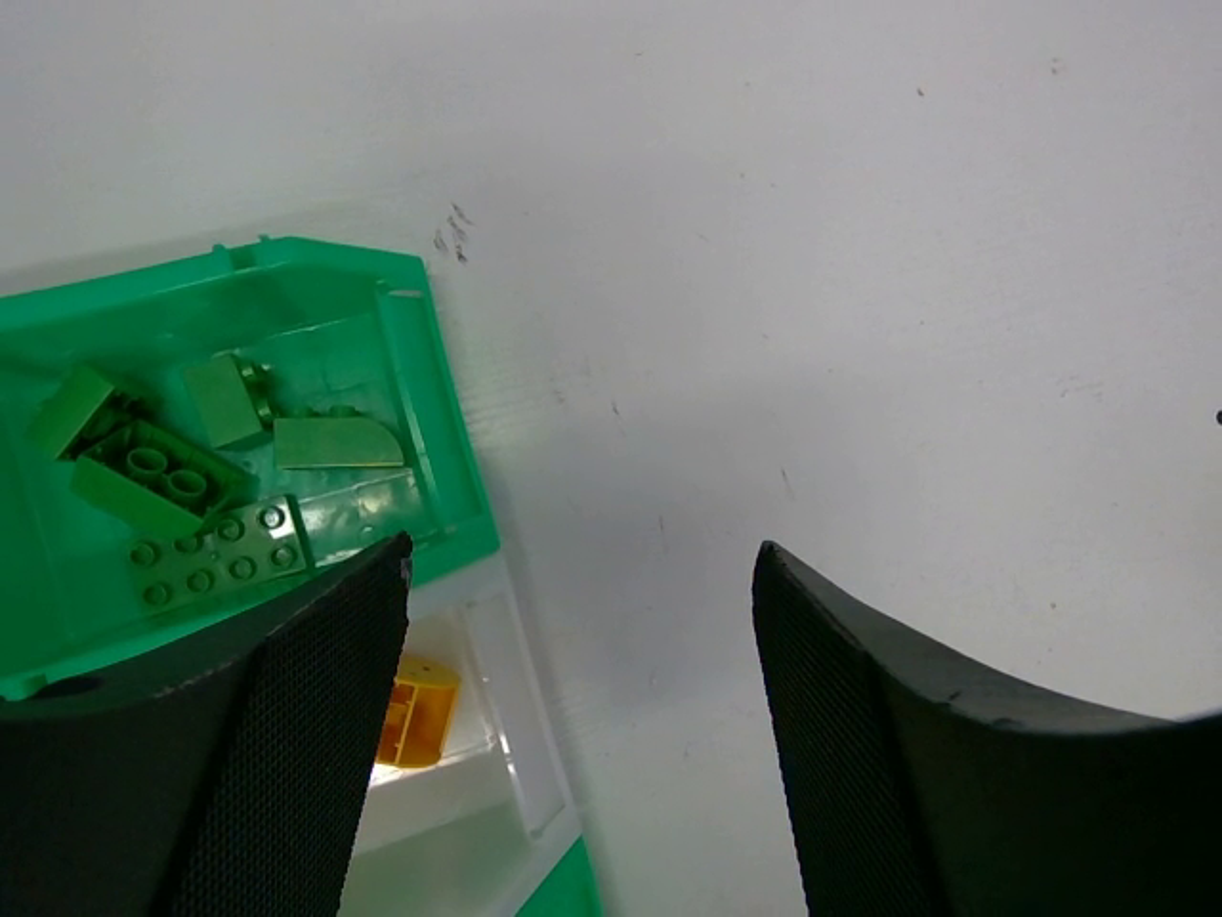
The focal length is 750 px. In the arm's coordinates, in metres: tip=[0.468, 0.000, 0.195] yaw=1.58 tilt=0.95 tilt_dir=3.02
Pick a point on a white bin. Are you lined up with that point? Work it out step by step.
White bin: pixel (531, 734)
Spot straight below the gripper: (520, 525)
Offset right in the image ≈ 0.004 m
Offset up in the image ≈ -0.081 m
Image right, in the arm's axes = (cos(yaw), sin(yaw)) = (cos(1.58), sin(1.58)) = (-0.009, 1.000)
Image up, in the arm's axes = (-sin(yaw), cos(yaw)) = (-1.000, -0.009)
Move = offset right · image right + offset up · image up = 0.004 · (-0.009, 1.000) + (-0.081) · (-1.000, -0.009) = (0.081, 0.005) m
Goal = tip + move = (0.468, 0.000) + (0.081, 0.005) = (0.549, 0.005) m
Length of the move = √(0.081² + 0.005²) = 0.081 m
Lined up (within 0.02 m)? 0.081 ≥ 0.02, so no
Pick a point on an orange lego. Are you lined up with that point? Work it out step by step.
Orange lego: pixel (422, 713)
Spot straight below the gripper: (520, 525)
Offset right in the image ≈ -0.038 m
Offset up in the image ≈ -0.071 m
Image right, in the arm's axes = (cos(yaw), sin(yaw)) = (cos(1.58), sin(1.58)) = (-0.009, 1.000)
Image up, in the arm's axes = (-sin(yaw), cos(yaw)) = (-1.000, -0.009)
Move = offset right · image right + offset up · image up = -0.038 · (-0.009, 1.000) + (-0.071) · (-1.000, -0.009) = (0.071, -0.037) m
Goal = tip + move = (0.468, 0.000) + (0.071, -0.037) = (0.539, -0.037) m
Length of the move = √(0.071² + (-0.037)²) = 0.080 m
Lined up (within 0.02 m)? 0.080 ≥ 0.02, so no
